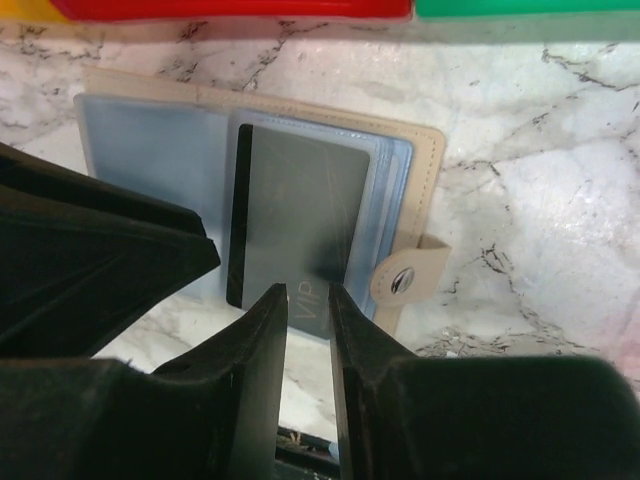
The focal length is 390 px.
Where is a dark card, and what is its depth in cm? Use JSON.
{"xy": [298, 189], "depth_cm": 15.8}
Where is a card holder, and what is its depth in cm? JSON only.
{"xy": [187, 167], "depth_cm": 17.6}
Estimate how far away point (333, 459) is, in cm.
23.7
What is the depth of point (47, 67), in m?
0.186
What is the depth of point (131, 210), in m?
0.148
